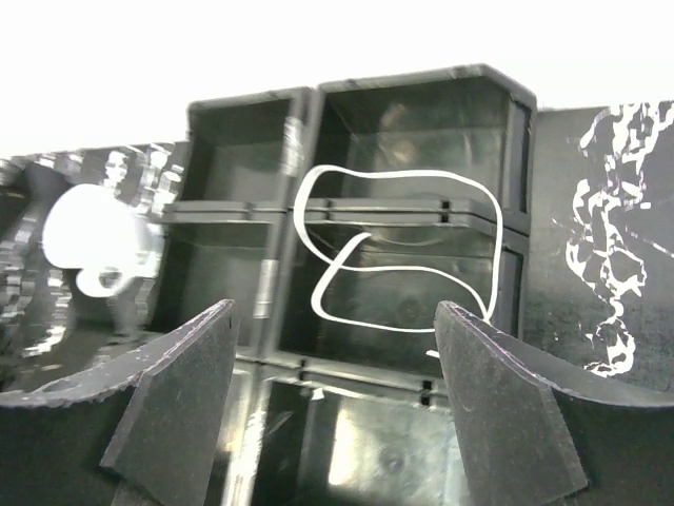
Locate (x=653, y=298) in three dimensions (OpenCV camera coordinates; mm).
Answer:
(225, 30, 294)

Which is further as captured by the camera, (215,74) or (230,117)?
(230,117)

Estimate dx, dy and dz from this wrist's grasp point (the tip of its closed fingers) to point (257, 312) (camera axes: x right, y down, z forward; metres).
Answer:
(-0.063, 0.023, 0.172)

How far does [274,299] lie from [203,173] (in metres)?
0.223

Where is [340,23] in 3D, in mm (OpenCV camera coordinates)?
(0, -170, 297)

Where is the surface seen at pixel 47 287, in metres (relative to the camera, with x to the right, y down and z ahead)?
(-0.393, 0.040, 0.547)

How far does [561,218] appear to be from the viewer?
331 mm

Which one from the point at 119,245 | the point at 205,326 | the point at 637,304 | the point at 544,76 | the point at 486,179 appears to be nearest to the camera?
the point at 205,326

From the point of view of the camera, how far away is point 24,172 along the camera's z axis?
524 mm

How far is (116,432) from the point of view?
0.069m

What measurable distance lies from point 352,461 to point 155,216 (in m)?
0.363

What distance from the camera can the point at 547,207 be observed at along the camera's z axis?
1.108 ft

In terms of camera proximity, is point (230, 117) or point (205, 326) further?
point (230, 117)

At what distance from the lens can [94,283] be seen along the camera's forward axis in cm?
39.6

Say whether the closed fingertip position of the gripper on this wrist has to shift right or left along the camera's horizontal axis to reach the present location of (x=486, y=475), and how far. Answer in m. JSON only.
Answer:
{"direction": "right", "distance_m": 0.038}

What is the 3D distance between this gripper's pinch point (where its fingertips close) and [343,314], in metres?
0.228

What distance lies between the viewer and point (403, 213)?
29.9cm

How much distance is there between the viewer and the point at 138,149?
1.809 feet

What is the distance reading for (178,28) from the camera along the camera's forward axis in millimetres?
324

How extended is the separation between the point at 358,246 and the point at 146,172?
33.1 centimetres

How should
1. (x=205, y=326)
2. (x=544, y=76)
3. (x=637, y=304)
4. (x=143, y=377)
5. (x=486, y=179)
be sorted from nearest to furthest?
(x=143, y=377) → (x=205, y=326) → (x=637, y=304) → (x=544, y=76) → (x=486, y=179)

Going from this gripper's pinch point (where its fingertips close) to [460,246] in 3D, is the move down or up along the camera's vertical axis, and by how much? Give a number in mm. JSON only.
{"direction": "up", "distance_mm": 28}

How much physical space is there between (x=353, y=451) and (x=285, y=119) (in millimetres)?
311

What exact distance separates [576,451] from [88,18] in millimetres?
418

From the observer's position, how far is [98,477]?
0.065m

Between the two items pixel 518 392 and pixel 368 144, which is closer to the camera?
pixel 518 392

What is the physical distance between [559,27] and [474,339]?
0.267 metres
